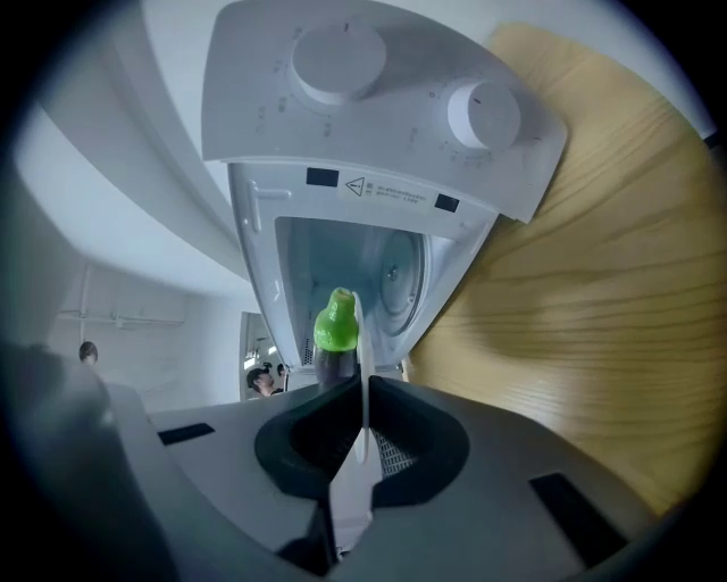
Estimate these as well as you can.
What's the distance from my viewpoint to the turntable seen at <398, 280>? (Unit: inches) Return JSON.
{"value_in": 13.1}
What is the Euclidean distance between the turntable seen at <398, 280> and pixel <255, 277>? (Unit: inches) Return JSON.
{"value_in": 9.8}
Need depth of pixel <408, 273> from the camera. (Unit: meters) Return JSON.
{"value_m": 0.291}
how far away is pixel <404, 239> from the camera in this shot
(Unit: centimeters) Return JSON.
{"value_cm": 30.3}
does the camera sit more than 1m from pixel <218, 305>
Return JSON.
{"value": true}
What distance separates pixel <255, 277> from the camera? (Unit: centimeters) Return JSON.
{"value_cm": 16.0}
